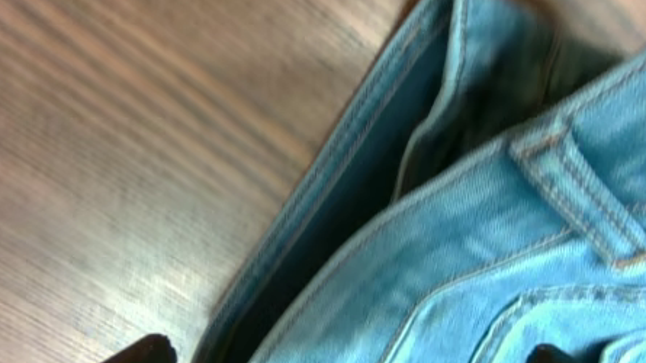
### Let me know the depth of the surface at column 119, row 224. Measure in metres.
0.173 m.

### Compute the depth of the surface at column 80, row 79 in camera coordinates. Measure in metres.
0.157 m.

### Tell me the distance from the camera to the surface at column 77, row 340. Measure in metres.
0.186 m.

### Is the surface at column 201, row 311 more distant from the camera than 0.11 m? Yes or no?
Yes.

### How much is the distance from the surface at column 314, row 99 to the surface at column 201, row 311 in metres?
0.093 m.

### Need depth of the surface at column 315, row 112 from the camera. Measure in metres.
0.164 m.

